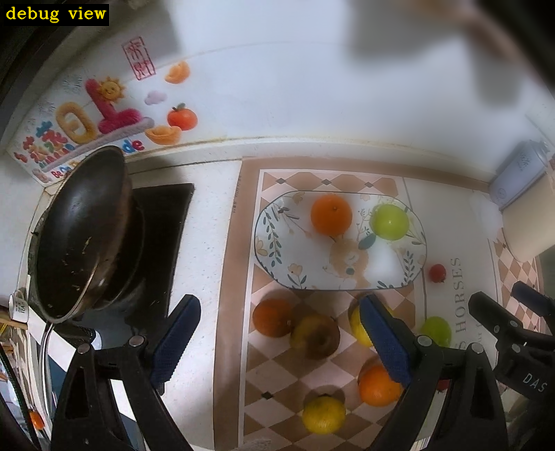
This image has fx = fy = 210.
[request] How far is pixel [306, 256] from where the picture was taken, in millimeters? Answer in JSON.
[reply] {"estimate_mm": 315}
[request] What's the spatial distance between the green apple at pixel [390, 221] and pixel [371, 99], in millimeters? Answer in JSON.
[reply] {"estimate_mm": 199}
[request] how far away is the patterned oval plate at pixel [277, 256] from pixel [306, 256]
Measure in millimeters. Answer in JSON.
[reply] {"estimate_mm": 42}
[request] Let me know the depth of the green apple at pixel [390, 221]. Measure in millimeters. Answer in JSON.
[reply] {"estimate_mm": 278}
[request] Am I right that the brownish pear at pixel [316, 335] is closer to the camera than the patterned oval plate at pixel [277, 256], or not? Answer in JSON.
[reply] {"estimate": true}
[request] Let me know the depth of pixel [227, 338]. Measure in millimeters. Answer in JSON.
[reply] {"estimate_mm": 280}
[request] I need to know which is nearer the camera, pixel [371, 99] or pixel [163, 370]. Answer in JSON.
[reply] {"estimate": "pixel [163, 370]"}
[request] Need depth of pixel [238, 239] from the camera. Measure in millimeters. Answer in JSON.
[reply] {"estimate_mm": 339}
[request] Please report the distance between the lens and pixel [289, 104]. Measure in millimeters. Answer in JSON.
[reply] {"estimate_mm": 299}
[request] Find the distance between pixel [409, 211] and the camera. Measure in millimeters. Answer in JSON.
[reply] {"estimate_mm": 310}
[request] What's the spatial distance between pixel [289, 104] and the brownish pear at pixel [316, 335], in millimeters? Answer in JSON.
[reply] {"estimate_mm": 339}
